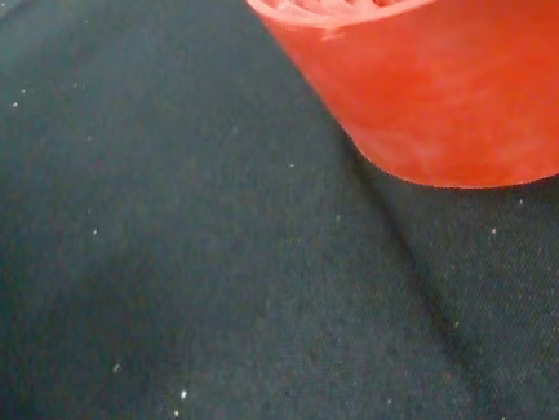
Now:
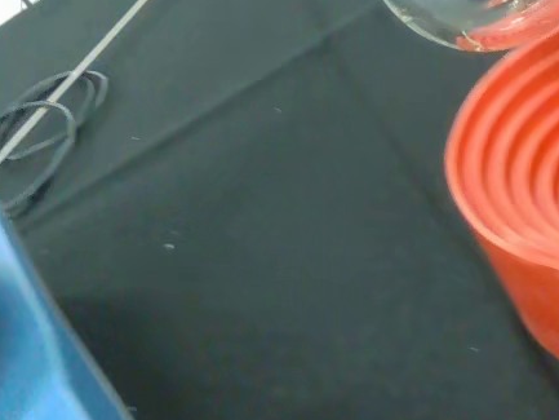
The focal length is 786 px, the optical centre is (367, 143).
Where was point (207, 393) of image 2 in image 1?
[25, 242]
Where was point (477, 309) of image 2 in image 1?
[303, 127]
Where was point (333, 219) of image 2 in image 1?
[178, 57]
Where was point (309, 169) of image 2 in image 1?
[162, 12]
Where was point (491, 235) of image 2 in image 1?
[264, 7]
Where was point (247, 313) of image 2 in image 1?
[78, 160]
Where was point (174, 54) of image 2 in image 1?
out of view
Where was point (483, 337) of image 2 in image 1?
[305, 154]
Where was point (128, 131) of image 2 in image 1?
out of view
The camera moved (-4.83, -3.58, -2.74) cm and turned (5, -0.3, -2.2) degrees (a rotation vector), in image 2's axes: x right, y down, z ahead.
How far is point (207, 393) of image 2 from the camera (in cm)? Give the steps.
In image 1: (25, 242)
Lens distortion: small
Corrected for the turn = (25, 242) rotated by (-5, 0.3, 2.2) degrees = (20, 299)
Disparity in x = 20 − 207 = -187 px
Pixels from centre = 20 − 367 = -347 px
Depth = (focal length × move right − pixels from centre × move ahead) / disparity = (786 × (-4.83) − (-347) × (-2.74)) / (-187) = (-3796.38 − 950.78) / (-187) = -4747.16 / (-187) = 25.4 cm
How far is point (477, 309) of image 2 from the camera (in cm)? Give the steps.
In image 1: (303, 127)
Lens distortion: small
Corrected for the turn = (303, 127) rotated by (-5, 0.3, 2.2) degrees = (306, 193)
Disparity in x = 306 − 477 = -171 px
Pixels from centre = 306 − 367 = -61 px
Depth = (focal length × move right − pixels from centre × move ahead) / disparity = (786 × (-4.83) − (-61) × (-2.74)) / (-171) = (-3796.38 − 167.14) / (-171) = -3963.52 / (-171) = 23.2 cm
